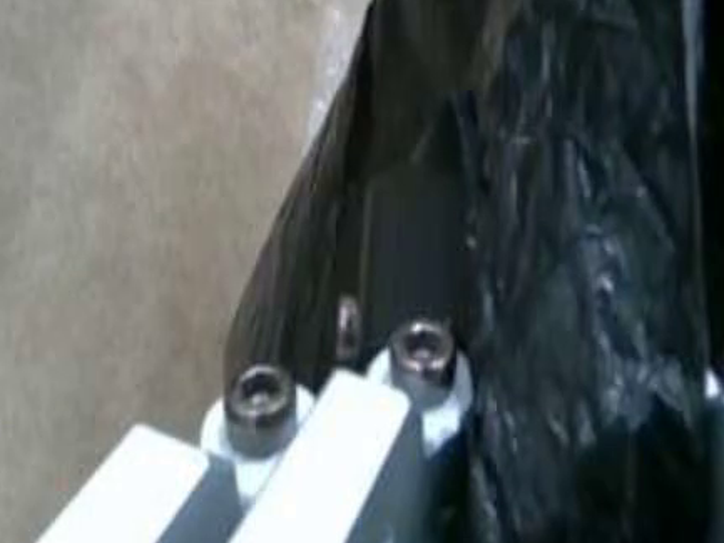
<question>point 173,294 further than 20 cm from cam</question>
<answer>Yes</answer>
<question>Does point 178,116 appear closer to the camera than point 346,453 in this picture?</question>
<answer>No</answer>
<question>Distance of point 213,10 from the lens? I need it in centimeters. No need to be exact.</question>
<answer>57 cm</answer>
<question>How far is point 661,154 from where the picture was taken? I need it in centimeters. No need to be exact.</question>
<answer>8 cm</answer>
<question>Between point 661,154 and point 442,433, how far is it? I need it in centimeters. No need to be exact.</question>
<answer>3 cm</answer>
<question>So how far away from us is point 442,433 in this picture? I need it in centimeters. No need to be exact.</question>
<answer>9 cm</answer>
